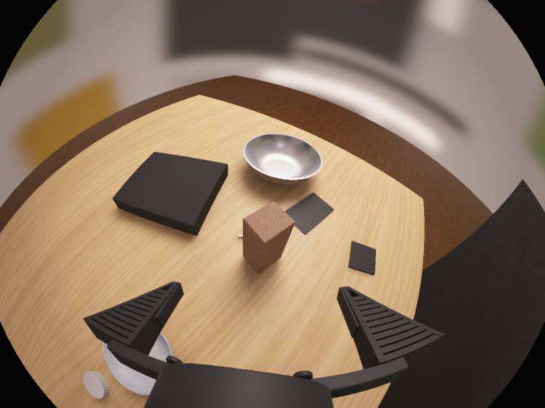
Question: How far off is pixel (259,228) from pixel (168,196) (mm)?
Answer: 178

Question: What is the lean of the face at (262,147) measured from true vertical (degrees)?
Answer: 41

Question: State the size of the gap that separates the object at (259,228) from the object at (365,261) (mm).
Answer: 104

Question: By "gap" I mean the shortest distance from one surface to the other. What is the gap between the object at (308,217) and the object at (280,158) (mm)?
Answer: 28

